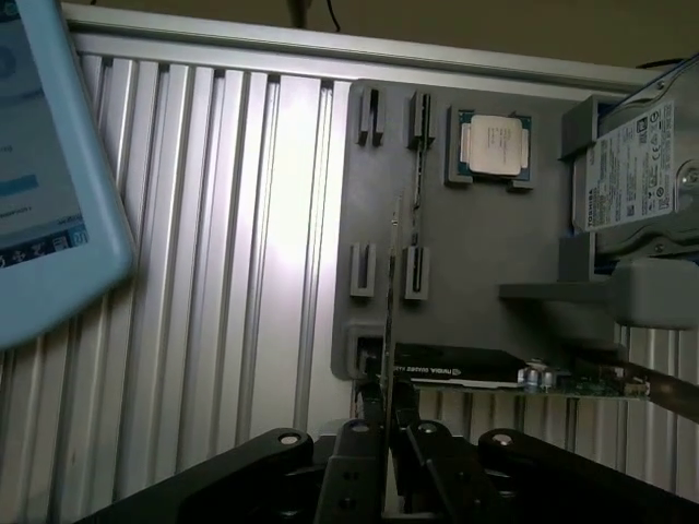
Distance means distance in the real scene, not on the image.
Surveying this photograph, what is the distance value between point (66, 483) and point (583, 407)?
36.7 centimetres

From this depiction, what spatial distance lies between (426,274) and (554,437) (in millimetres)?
159

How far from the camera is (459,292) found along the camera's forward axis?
303mm

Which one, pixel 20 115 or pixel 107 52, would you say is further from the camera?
pixel 107 52

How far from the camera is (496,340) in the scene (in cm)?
30.2

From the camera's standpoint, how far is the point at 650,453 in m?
0.32

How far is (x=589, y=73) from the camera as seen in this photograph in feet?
1.09

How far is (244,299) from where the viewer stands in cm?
30.3

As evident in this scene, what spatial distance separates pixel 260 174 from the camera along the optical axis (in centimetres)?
31.0

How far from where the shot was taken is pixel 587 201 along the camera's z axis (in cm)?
29.0

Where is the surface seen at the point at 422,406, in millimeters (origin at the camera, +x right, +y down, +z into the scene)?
(53, 101, 309)

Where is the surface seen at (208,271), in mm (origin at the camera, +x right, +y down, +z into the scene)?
(-99, 3, 302)

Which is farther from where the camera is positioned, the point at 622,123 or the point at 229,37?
the point at 229,37

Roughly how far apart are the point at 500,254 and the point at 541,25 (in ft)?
4.17

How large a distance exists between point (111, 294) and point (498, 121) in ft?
0.97

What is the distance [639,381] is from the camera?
0.24m

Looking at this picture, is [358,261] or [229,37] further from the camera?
[229,37]
